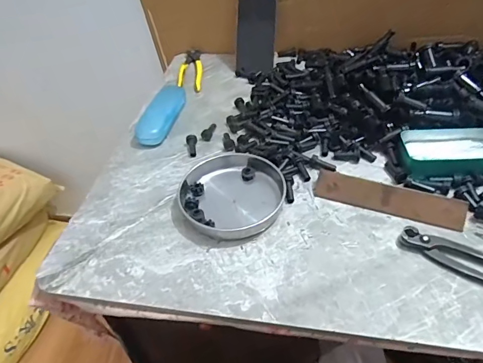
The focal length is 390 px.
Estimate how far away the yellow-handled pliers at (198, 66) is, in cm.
79.4
